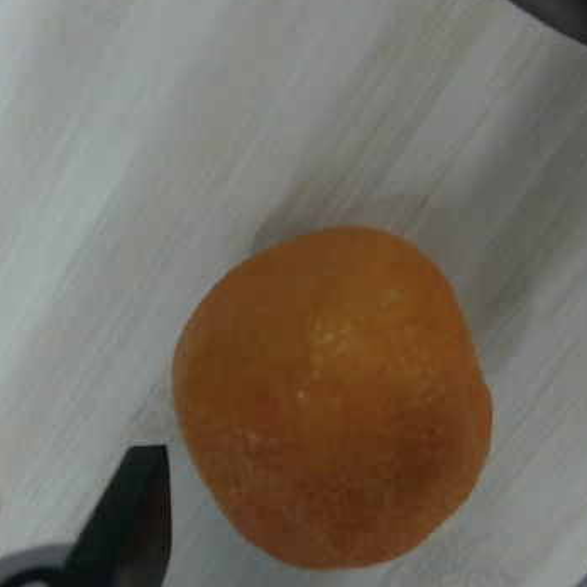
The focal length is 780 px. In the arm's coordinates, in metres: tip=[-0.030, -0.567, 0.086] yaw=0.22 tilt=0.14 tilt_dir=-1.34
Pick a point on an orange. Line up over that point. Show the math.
Orange: pixel (334, 398)
Where the gripper would land: (402, 465)
Gap right in the image ≈ -0.014 m
Gap up in the image ≈ 0.015 m
Image right, in the arm's axes = (cos(yaw), sin(yaw)) = (cos(0.22), sin(0.22)) = (0.976, 0.218)
Image up, in the arm's axes = (-sin(yaw), cos(yaw)) = (-0.218, 0.976)
Move = gap right · image right + gap up · image up = -0.014 · (0.976, 0.218) + 0.015 · (-0.218, 0.976) = (-0.017, 0.012) m
New position = tip + move = (-0.030, -0.567) + (-0.017, 0.012) = (-0.047, -0.555) m
Distance to move = √((-0.017)² + 0.012²) = 0.021 m
Lined up already (within 0.02 m)? 0.021 ≥ 0.02, so no
